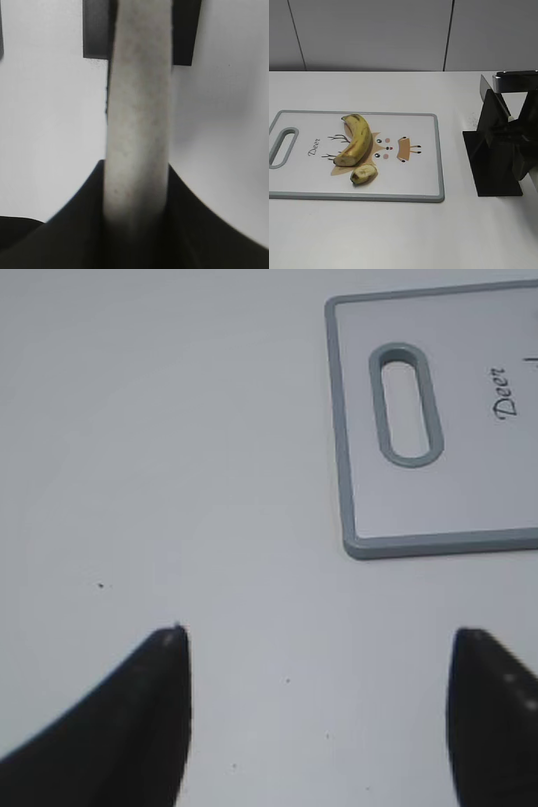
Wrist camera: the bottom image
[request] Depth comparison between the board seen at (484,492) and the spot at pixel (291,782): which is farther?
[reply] The board seen at (484,492)
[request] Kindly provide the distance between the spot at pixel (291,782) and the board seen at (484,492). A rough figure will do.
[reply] 20cm
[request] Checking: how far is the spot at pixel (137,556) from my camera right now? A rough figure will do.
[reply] 42cm
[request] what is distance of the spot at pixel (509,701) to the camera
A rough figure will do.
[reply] 9cm
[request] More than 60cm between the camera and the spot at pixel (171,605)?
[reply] No
